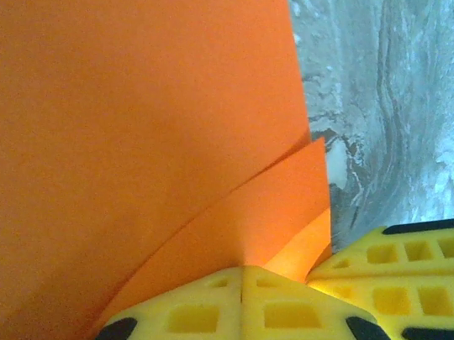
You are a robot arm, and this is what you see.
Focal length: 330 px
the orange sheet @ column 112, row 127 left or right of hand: left
